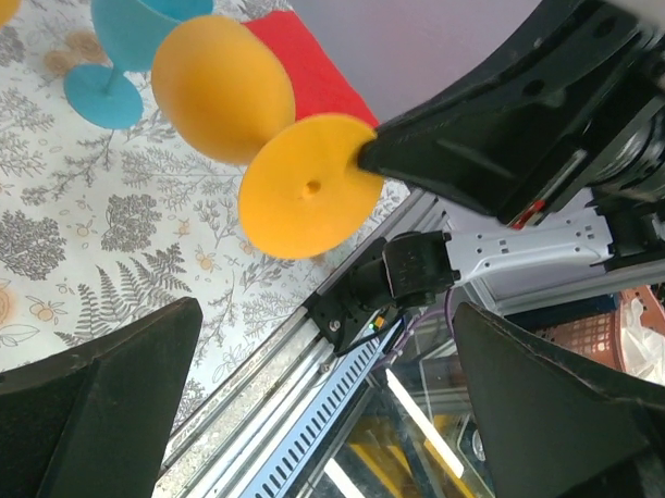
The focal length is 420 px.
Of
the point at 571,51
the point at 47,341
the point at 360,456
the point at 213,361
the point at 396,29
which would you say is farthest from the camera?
the point at 396,29

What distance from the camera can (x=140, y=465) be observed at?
10.5 cm

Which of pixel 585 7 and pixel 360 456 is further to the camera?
pixel 360 456

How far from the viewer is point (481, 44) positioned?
0.652 m

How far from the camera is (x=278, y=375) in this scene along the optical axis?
47.3 cm

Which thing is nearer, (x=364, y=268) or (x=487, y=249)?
(x=487, y=249)

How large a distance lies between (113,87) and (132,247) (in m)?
0.175

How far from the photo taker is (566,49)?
176mm

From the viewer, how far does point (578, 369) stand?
0.087 m

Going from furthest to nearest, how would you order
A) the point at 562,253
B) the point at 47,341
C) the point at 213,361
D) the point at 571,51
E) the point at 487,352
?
the point at 562,253, the point at 213,361, the point at 47,341, the point at 571,51, the point at 487,352

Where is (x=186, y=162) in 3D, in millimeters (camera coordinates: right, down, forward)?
(-166, -99, 483)

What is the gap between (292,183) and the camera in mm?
187

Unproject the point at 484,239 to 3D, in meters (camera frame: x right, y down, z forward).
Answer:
(0.175, -0.011, 0.486)

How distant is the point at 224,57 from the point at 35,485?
222mm

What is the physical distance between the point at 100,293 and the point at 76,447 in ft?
1.125

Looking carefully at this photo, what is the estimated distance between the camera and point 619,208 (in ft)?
1.558

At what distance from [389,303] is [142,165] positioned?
1.104 ft

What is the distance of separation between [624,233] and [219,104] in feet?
1.498

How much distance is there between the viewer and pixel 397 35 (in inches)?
27.90

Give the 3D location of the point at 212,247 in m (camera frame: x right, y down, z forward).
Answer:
(-0.133, -0.002, 0.471)

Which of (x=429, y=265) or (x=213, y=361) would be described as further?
(x=429, y=265)

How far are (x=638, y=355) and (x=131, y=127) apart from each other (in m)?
0.911

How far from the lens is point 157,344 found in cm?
11.4
